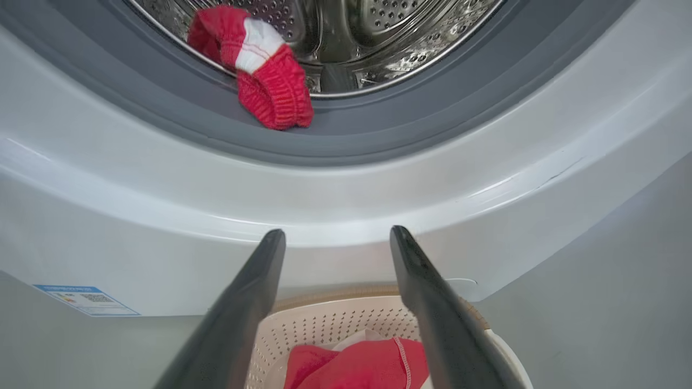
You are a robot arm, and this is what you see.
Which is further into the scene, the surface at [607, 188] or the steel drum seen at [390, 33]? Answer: steel drum seen at [390, 33]
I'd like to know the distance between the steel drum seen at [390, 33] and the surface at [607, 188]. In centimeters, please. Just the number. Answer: 38.1
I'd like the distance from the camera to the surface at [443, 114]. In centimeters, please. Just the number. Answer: 16.4
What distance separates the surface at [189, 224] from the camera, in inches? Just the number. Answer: 7.9
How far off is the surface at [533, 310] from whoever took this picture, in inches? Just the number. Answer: 17.3
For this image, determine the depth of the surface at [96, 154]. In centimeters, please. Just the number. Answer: 15.5
